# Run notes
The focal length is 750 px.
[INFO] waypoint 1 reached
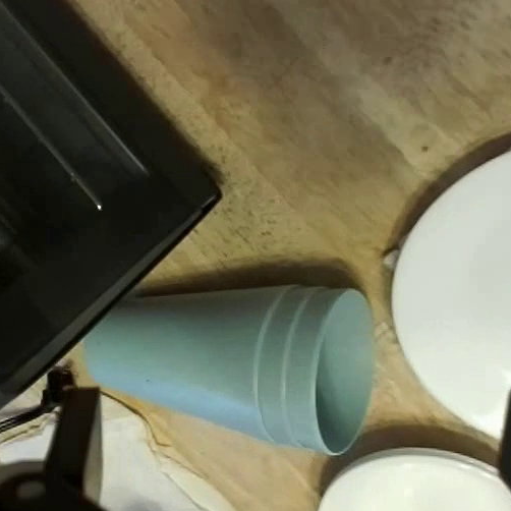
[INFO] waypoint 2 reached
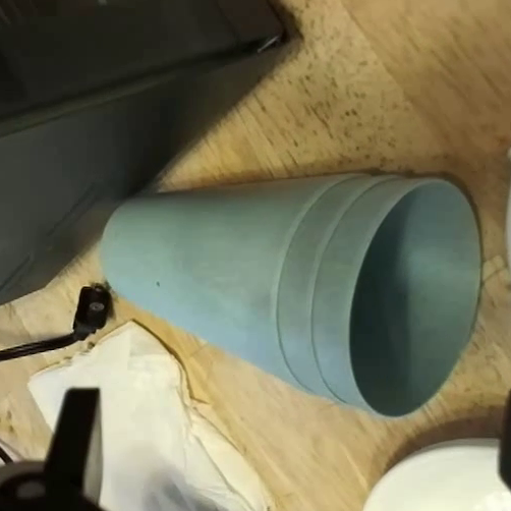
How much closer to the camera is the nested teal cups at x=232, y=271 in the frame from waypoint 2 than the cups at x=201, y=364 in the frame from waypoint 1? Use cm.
11.5 cm

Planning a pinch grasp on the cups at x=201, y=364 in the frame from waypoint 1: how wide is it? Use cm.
Roughly 7.6 cm

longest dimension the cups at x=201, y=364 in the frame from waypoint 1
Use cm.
Roughly 17.3 cm

